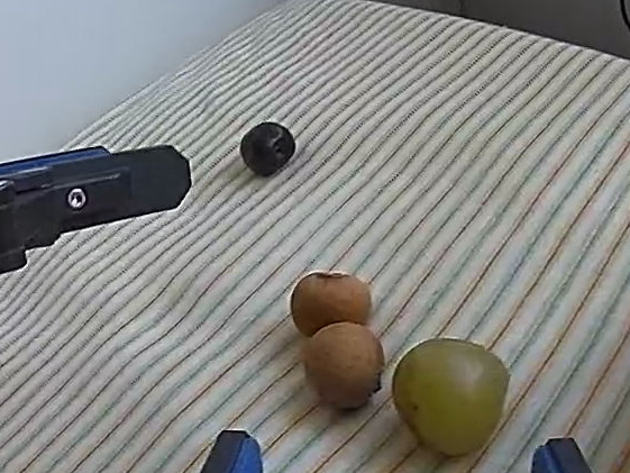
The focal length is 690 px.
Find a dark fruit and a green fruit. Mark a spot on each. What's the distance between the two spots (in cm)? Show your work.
Dark fruit: at (267, 147), depth ≈ 30.6 cm
Green fruit: at (448, 385), depth ≈ 18.8 cm
Gap in the image plane ≈ 11.4 cm
Depth gap = 30.6 - 18.8 = 11.8 cm
Total distance = sqrt(gap in the image plane^2 + depth gap^2) = sqrt(11.4^2 + 11.8^2) = 16.4 cm
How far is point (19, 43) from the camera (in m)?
0.341
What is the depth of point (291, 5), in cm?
44.5
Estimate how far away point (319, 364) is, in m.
0.210
